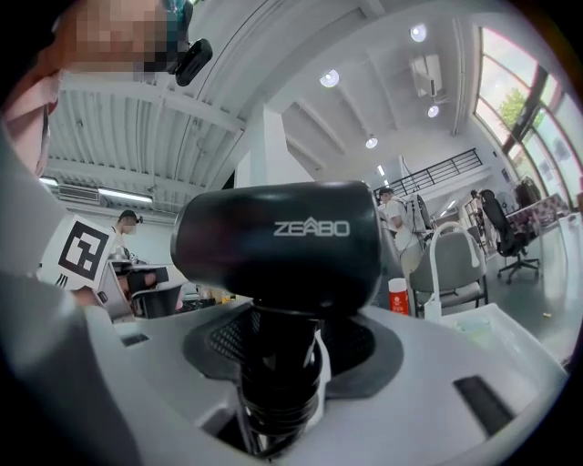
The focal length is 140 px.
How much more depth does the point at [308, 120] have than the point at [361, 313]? ~378.8 centimetres.
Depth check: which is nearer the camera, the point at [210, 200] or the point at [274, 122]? The point at [210, 200].
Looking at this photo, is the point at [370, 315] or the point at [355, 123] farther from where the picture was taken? The point at [355, 123].
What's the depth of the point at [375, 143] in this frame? ~419.3 centimetres.
